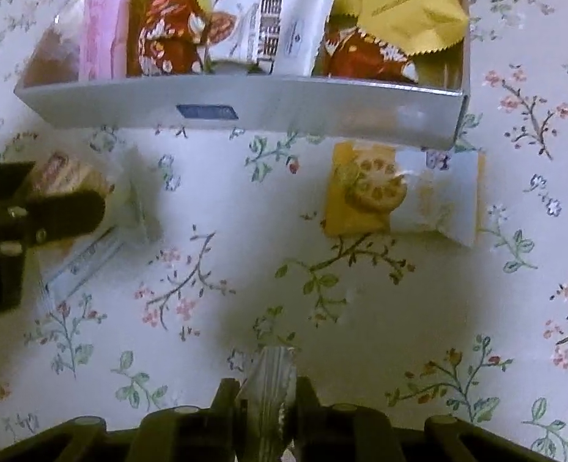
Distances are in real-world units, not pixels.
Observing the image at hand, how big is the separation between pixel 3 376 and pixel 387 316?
0.213 meters

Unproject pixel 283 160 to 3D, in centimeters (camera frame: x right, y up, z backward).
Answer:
(0.0, 3.6, -22.8)

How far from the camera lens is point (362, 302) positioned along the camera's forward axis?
0.647 feet

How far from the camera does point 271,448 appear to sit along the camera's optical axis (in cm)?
9.8

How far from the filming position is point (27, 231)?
13.3cm

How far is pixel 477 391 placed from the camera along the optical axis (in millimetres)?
175

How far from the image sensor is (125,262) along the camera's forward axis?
0.229m

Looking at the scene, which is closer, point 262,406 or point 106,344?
point 262,406

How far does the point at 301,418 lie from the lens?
93 mm

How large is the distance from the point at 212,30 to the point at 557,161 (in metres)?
0.190

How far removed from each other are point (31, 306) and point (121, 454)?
0.192 metres

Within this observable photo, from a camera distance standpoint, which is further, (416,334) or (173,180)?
(173,180)

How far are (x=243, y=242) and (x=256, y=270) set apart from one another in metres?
0.016

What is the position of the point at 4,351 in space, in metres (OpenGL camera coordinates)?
(-0.163, -0.066, -0.222)

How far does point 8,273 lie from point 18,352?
0.472 ft

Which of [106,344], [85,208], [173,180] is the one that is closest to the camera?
[85,208]

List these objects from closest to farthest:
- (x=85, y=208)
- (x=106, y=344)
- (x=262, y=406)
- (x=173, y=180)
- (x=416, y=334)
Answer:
(x=262, y=406)
(x=85, y=208)
(x=416, y=334)
(x=106, y=344)
(x=173, y=180)

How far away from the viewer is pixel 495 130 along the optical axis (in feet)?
0.718

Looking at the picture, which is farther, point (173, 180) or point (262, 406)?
point (173, 180)

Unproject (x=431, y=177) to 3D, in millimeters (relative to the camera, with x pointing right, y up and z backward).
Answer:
(67, 25, -200)

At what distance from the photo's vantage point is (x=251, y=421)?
0.333ft

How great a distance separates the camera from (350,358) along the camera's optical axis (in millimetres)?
189

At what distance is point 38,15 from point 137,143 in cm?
20.1
